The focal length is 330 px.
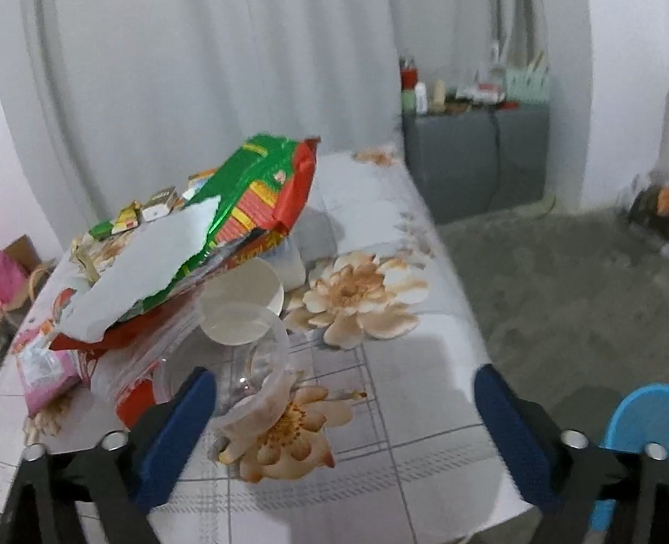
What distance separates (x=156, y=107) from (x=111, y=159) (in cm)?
24.7

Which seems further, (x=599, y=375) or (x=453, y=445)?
(x=599, y=375)

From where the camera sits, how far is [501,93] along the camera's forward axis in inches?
37.15

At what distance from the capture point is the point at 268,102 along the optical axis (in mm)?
935

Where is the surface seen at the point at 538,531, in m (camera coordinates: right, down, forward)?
(0.039, 0.050, 0.040)

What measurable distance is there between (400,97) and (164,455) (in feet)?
3.72

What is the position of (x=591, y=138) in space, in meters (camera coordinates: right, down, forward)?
(0.953, -0.512, 0.887)

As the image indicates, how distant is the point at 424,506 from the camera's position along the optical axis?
14.2cm

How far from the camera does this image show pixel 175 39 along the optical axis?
763 mm

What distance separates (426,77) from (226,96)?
2.387 ft

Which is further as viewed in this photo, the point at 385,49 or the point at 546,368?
the point at 385,49

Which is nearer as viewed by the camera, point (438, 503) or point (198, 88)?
point (438, 503)

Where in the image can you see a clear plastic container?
[241, 359]

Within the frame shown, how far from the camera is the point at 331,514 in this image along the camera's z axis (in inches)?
5.83

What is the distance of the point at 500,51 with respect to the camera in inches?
39.37

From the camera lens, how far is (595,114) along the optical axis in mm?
832

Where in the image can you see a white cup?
[244,294]

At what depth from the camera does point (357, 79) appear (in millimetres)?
927

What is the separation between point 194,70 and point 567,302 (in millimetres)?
1291
